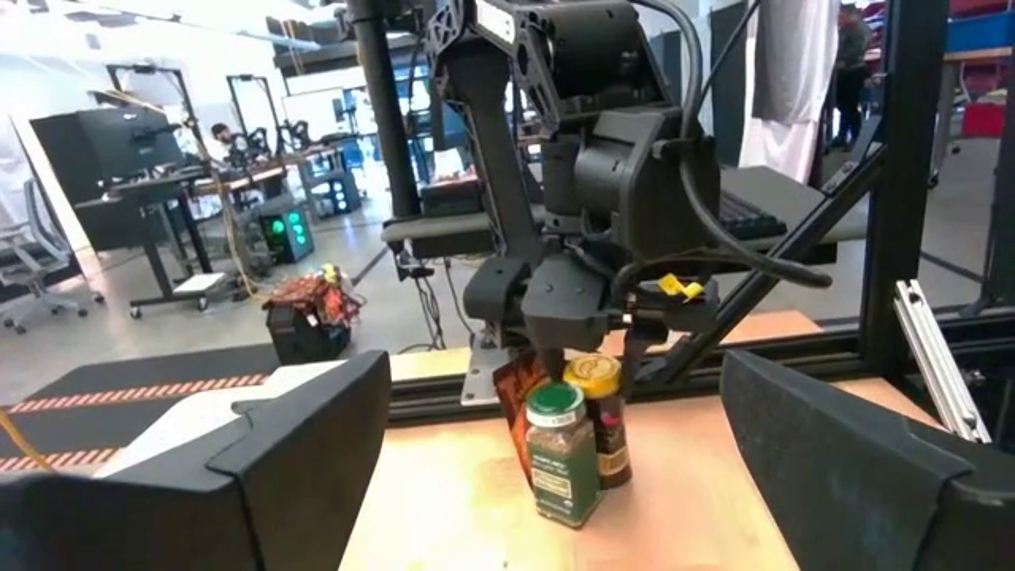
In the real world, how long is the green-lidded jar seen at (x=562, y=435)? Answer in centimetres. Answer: about 11.3 centimetres
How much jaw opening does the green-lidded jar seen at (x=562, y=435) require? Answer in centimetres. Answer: about 5.0 centimetres
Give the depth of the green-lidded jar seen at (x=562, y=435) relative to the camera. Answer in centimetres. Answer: about 37.8 centimetres
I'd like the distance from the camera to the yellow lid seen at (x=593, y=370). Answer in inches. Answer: about 16.2 inches
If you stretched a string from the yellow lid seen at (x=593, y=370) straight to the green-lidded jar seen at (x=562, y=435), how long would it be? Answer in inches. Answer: about 2.4 inches
